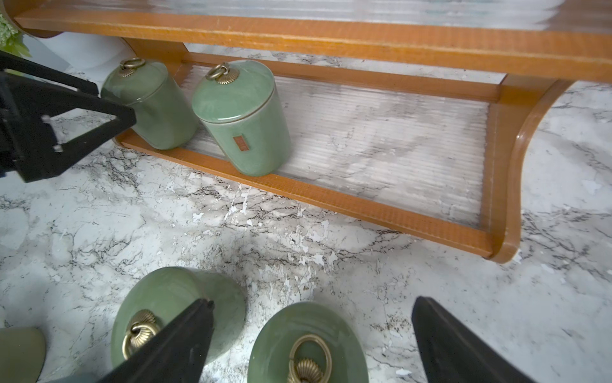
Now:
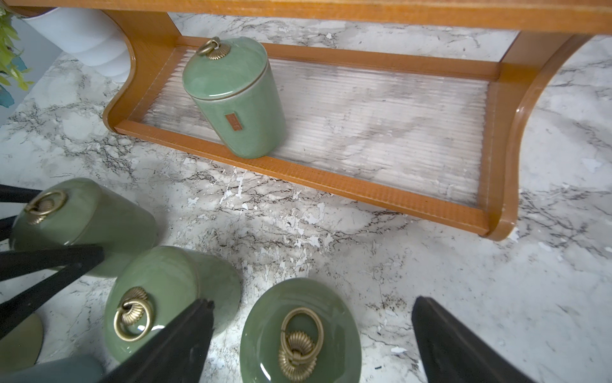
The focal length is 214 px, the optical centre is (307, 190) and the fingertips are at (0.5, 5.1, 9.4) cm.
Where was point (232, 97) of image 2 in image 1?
[240, 121]
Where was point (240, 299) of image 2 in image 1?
[244, 317]
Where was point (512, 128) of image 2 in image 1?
[513, 153]
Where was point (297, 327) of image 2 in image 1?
[305, 355]
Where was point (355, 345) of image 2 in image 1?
[362, 370]
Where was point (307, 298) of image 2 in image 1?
[313, 322]
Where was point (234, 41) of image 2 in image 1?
[242, 65]
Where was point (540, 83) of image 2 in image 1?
[539, 111]
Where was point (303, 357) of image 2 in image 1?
out of view
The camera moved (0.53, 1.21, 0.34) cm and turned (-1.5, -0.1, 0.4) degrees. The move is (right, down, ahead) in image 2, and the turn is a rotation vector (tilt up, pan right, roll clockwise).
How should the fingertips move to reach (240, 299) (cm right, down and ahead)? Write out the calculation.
In image 1: (244, 317)
Lens distortion: small, but non-square pixels can throw off triangulation
Estimated depth: about 21.9 cm
Right of the camera: about -6.9 cm
Down from the camera: about 10.4 cm
Offset = (right, down, depth) - fingertips = (-6.9, 10.4, 21.9) - (0.5, 5.1, 9.4) = (-7.4, 5.3, 12.5) cm
Would closing now pinch that exact spot? no
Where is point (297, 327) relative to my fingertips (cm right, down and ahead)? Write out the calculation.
In image 1: (305, 355)
Lens distortion: small, but non-square pixels can throw off triangulation
Estimated depth: about 12.6 cm
Right of the camera: about -0.6 cm
Down from the camera: about 7.6 cm
Offset = (right, down, depth) - fingertips = (-0.6, 7.6, 12.6) - (0.5, 5.1, 9.4) = (-1.1, 2.5, 3.2) cm
Would closing now pinch that exact spot? no
